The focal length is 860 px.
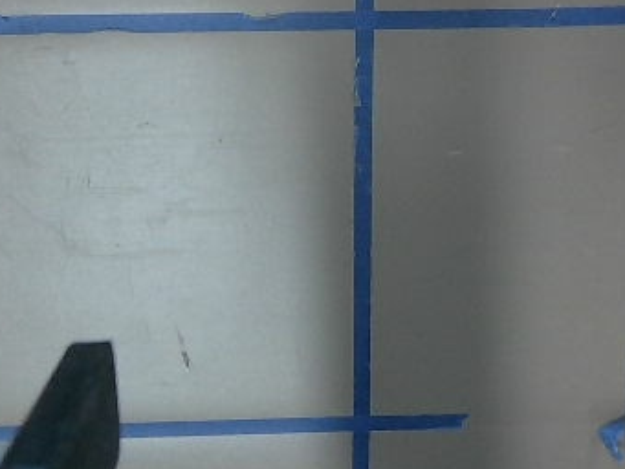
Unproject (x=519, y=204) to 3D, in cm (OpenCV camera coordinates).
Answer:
(11.6, -1.7, 48.2)

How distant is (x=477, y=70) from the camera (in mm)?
457

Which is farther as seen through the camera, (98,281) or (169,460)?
(169,460)

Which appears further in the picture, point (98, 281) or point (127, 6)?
point (98, 281)

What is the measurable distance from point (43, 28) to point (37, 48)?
1.1 cm

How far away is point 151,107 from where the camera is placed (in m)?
0.456

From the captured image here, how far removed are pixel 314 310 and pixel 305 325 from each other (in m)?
0.010

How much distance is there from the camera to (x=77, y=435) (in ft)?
0.411

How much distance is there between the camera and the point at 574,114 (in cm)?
46.7

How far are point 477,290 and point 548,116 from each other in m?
0.107

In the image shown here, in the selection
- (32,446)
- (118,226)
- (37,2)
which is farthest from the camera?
(118,226)

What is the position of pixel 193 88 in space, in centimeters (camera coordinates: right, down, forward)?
(-6.4, -7.8, 45.4)

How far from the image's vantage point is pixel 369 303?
1.630 feet

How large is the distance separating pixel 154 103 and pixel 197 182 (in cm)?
4.9

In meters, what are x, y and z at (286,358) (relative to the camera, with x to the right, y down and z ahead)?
(-0.015, 0.071, 0.506)

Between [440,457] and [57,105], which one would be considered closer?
[57,105]

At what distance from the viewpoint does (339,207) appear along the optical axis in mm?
478

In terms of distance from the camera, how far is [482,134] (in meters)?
0.468

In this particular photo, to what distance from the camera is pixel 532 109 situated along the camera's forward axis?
1.525 feet

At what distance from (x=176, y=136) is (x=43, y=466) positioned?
1.186 ft

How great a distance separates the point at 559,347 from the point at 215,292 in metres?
0.203

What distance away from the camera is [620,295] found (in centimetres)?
50.2

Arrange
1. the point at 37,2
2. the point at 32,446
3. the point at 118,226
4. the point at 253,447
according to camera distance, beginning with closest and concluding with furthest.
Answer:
the point at 32,446 < the point at 37,2 < the point at 118,226 < the point at 253,447
